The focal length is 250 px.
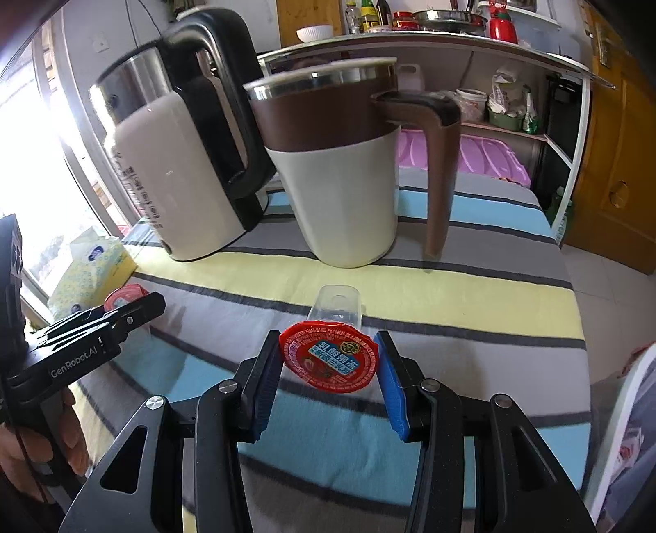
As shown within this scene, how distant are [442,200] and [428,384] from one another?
91mm

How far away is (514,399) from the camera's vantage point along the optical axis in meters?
0.098

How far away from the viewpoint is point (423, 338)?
0.138m

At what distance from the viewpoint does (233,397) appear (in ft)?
0.229

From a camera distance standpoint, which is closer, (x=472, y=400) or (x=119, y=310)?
(x=472, y=400)

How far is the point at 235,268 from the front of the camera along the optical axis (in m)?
0.214

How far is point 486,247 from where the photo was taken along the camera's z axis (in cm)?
17.1

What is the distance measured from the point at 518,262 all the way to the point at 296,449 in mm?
199

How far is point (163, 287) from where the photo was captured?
22.1 centimetres

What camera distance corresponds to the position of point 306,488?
0.308ft

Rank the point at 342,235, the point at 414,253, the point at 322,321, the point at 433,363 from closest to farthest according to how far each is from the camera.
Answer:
the point at 322,321 < the point at 433,363 < the point at 342,235 < the point at 414,253

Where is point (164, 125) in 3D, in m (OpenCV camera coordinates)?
(-0.129, -0.120, 0.144)

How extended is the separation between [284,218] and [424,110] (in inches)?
7.29

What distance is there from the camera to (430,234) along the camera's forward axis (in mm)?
137

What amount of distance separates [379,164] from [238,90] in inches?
4.18

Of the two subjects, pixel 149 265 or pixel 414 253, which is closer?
pixel 414 253

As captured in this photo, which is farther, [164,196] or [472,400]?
[164,196]

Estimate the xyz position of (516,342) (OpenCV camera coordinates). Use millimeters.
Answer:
(117, 41, 118)

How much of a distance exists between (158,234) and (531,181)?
1.376 metres

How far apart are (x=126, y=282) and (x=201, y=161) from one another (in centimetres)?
19.1

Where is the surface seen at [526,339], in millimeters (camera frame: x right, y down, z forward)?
(125, 40, 117)

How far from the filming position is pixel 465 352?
0.125 meters

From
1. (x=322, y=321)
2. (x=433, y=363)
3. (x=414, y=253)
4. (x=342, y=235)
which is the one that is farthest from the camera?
(x=414, y=253)
